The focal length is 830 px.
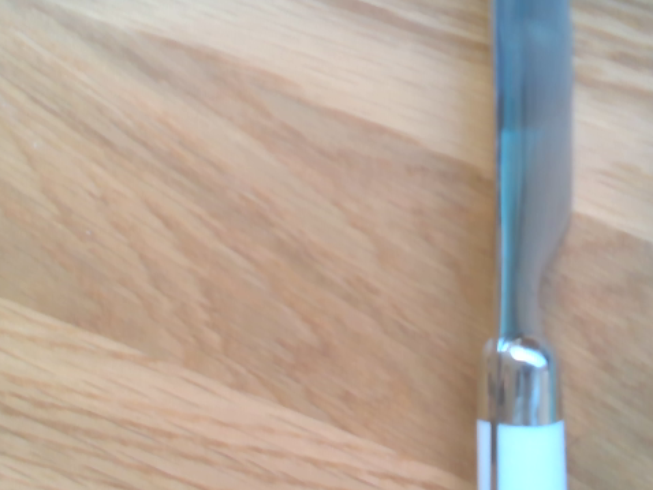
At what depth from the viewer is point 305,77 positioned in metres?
0.141

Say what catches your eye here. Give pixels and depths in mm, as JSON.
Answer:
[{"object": "blade", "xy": [526, 122], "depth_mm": 140}]

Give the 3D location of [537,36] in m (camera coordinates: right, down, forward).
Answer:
(0.035, -0.035, 0.139)

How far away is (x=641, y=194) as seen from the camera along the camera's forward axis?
14.1cm

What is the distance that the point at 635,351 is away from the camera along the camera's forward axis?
14.3 cm

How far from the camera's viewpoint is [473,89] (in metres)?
0.141

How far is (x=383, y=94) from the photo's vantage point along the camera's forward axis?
14.1cm

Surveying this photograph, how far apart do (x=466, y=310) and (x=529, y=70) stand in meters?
0.042

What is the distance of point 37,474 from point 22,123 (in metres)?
0.061

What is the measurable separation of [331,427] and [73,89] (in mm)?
73

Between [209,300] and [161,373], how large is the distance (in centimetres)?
1.5

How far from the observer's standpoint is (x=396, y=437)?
14.4 cm

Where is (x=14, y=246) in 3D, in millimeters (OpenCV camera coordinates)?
(-54, 0, 143)

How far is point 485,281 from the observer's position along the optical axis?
142 mm

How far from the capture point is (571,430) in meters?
0.144
